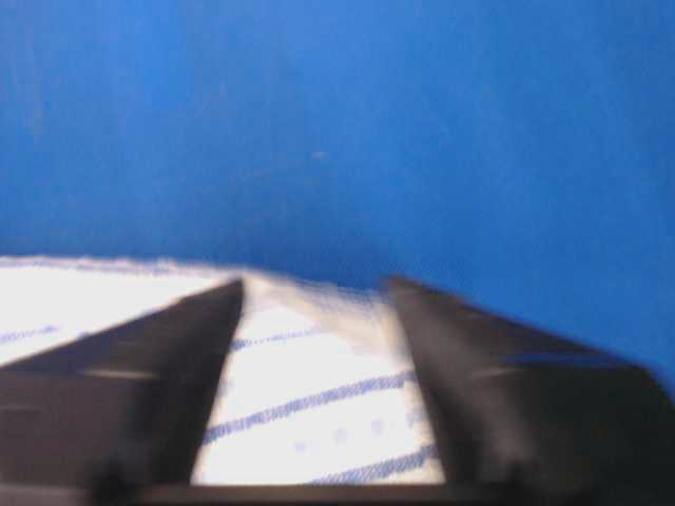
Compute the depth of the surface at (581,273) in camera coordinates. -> 9.9 inches
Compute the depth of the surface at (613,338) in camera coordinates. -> 9.7 inches
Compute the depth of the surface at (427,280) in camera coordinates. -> 9.7 inches
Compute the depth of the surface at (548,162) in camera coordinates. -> 10.3 inches
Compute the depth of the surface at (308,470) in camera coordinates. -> 8.8 inches
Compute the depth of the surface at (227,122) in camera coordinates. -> 10.0 inches
